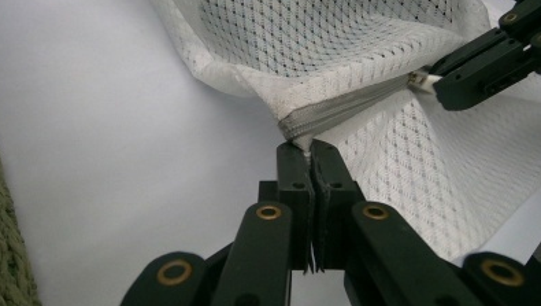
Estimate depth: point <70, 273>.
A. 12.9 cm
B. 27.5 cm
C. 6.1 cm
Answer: A
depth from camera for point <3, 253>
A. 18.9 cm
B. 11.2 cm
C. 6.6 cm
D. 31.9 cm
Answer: B
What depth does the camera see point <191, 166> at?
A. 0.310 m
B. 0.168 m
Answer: B
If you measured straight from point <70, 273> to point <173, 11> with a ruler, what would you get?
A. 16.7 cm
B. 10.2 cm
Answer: A
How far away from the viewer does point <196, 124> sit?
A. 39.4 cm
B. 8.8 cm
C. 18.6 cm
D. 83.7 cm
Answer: C
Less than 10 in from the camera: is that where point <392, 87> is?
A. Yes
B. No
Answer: A
